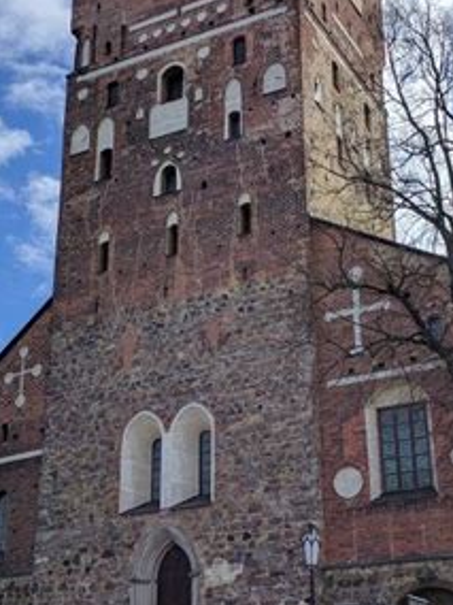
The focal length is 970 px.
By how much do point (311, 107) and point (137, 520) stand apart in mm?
12759

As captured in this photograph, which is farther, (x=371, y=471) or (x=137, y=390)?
(x=137, y=390)

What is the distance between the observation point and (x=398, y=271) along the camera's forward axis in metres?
25.0

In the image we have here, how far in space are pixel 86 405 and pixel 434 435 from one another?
10616 mm

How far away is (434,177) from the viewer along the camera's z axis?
19.5 m

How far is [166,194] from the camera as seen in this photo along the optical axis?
2953cm

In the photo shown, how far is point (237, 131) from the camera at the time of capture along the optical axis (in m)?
29.1

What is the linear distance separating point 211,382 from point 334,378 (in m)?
3.58

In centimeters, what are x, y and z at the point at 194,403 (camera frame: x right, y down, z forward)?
(-86, 273, 2658)

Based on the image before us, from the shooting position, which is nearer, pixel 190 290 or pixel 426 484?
pixel 426 484

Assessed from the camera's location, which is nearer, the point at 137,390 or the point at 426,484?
the point at 426,484

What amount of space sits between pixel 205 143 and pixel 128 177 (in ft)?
9.30

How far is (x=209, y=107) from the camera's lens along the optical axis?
29762 millimetres

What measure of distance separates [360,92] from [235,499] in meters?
15.1

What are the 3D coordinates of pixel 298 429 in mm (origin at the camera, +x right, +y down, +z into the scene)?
(1830, 3189, 24644)

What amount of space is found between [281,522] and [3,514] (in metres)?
9.83

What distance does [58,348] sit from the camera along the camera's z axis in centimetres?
2990

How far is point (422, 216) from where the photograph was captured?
62.7 ft

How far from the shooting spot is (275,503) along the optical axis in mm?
24240

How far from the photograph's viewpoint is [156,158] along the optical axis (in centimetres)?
3019

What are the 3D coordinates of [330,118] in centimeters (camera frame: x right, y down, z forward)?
(321, -567, 2981)
